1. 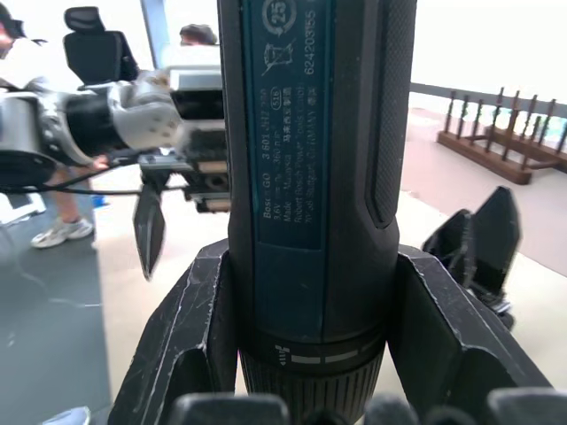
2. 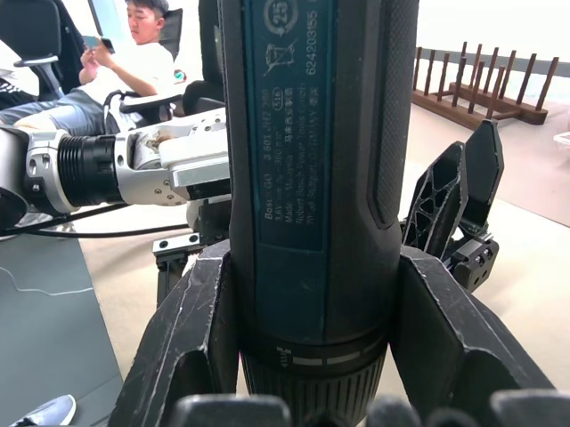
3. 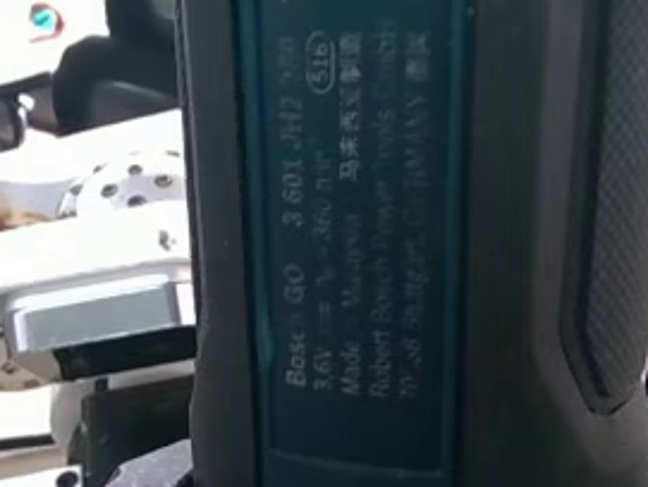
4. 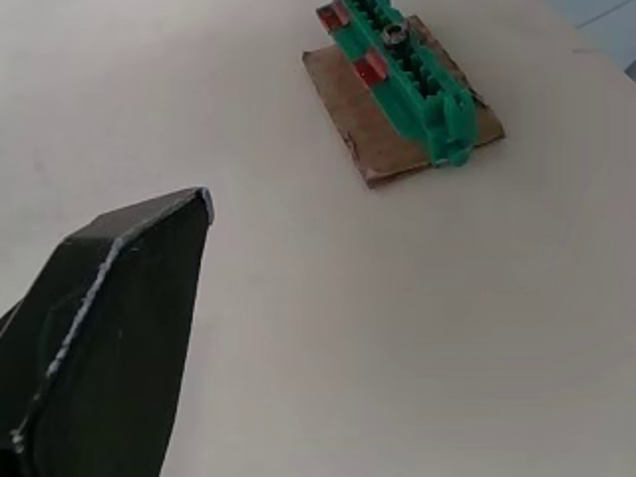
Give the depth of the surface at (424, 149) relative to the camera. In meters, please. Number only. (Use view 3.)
0.061
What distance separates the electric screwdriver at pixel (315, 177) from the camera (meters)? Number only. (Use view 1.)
0.061
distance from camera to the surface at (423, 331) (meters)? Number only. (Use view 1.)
0.067
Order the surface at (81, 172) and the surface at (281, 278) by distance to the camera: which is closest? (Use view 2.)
surface at (281, 278)
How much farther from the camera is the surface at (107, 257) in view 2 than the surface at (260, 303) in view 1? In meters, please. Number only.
0.257
